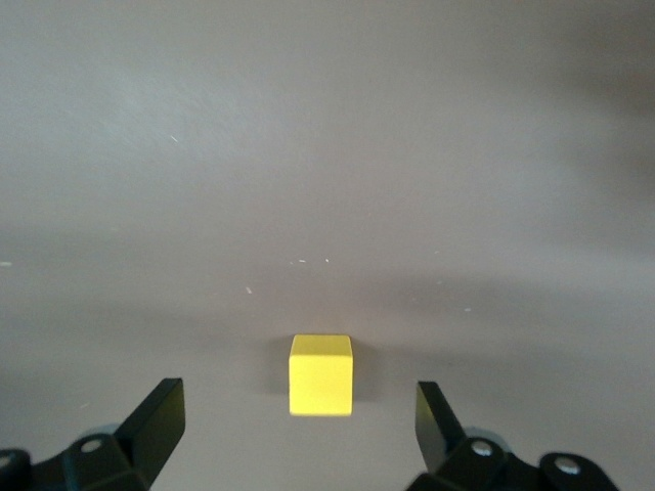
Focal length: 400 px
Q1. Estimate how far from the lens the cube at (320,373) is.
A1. about 31.5 centimetres

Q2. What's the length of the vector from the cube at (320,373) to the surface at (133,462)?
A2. about 21.2 centimetres

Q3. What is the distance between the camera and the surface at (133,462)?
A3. about 11.3 centimetres

